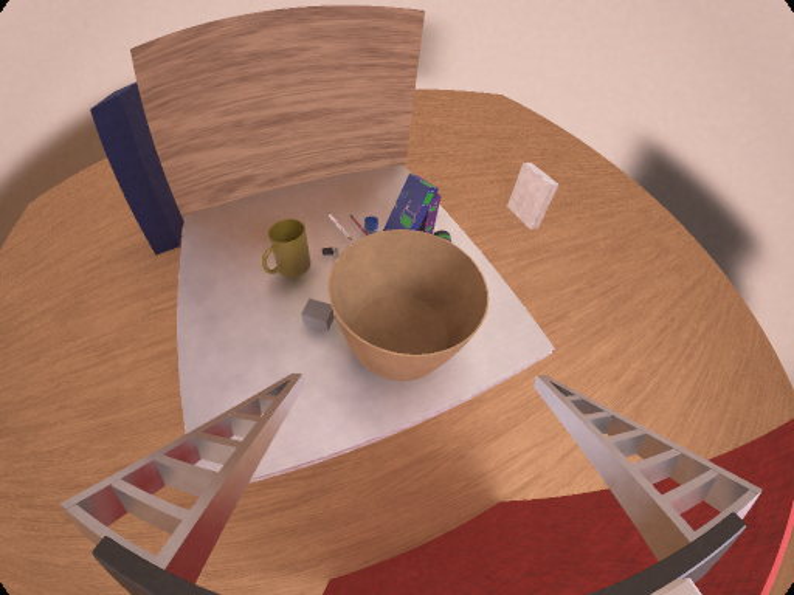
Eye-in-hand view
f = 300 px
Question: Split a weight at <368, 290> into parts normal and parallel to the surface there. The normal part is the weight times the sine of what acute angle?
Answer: 13 deg.

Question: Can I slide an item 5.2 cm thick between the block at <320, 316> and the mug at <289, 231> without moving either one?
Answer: Yes.

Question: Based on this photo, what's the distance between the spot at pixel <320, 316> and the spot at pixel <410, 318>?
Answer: 16.9 cm.

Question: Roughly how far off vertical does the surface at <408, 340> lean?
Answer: 90 deg.

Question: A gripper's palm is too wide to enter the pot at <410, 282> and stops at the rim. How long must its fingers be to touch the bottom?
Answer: 14.7 cm.

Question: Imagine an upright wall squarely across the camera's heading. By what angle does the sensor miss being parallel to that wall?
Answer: 52 deg.

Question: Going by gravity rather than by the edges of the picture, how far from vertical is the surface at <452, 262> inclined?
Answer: 8 deg.

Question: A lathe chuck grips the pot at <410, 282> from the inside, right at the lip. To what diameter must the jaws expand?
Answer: 23.1 cm.

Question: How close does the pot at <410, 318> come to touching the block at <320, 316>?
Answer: 3.0 cm.

